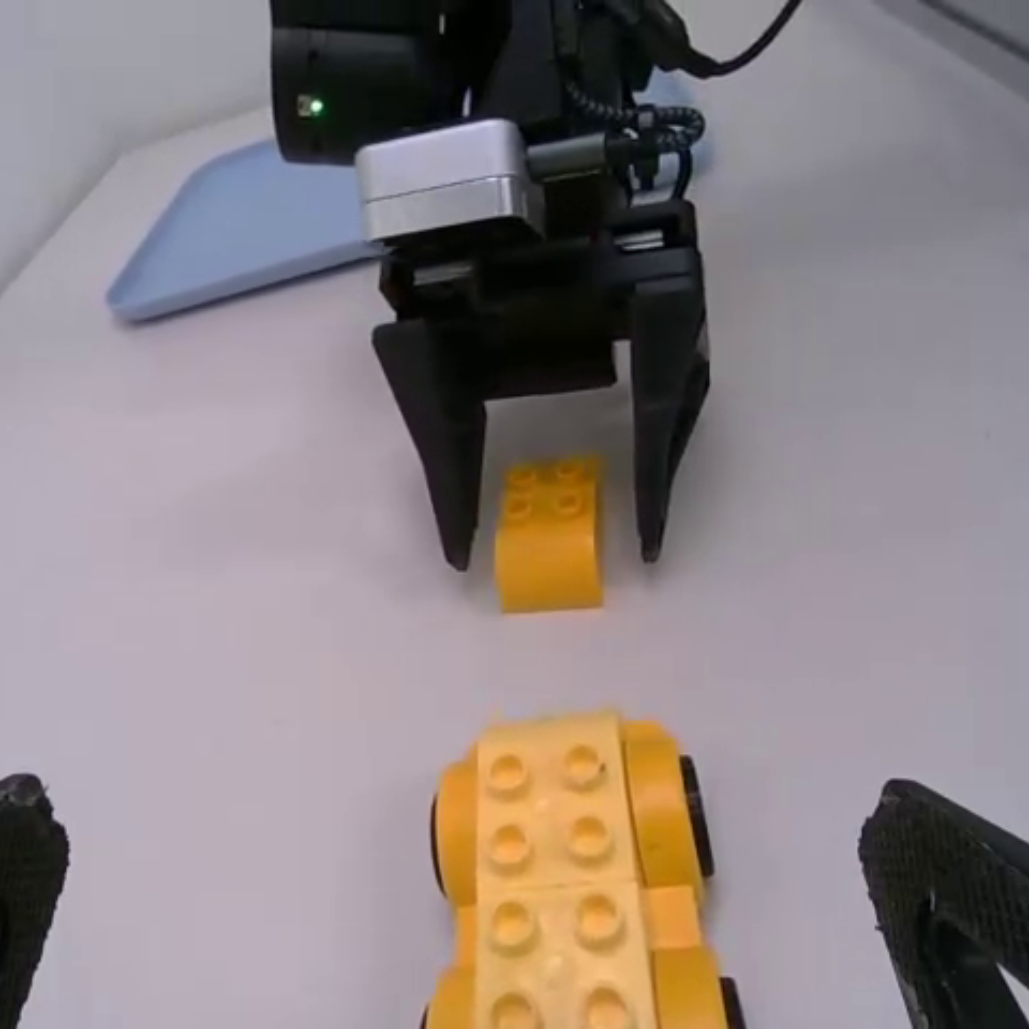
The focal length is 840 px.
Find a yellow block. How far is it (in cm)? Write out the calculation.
Pixel: (547, 530)
Edges: (546, 464), (549, 610)
Size in the image = √((549 - 546)² + (610 - 464)²) = 146 px
True size ≈ 4.8 cm
Distance from the camera = focal length · true size / size in the image = 840 · 4.8 / 146 = 27.6 cm
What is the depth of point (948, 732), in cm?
20.0
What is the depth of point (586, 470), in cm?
26.9
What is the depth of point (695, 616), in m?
0.245
